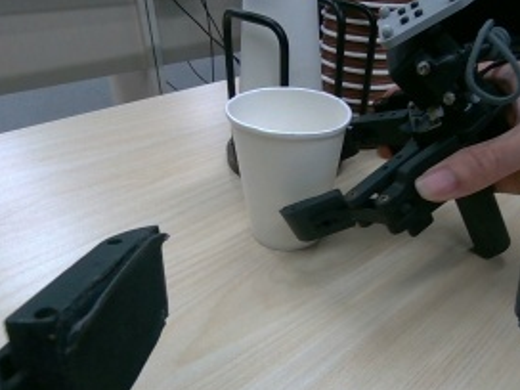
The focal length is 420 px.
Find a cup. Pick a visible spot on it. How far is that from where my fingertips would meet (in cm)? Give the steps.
Where the fingertips would meet: at (344, 242), depth ~ 11.4 cm
Cup: at (287, 161), depth ~ 23.5 cm
Ahead = object depth - fingertip depth = 23.5 - 11.4 = 12.1 cm
Right of the fingertips ~ -2.2 cm
Down from the fingertips ~ -3.8 cm
Straight-line distance = sqrt(ahead**2 + right**2 + down**2) = sqrt(12.1**2 + (-2.2)**2 + (-3.8)**2) = 12.9 cm
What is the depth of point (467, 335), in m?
0.231
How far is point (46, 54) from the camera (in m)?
1.329
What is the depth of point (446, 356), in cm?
21.9
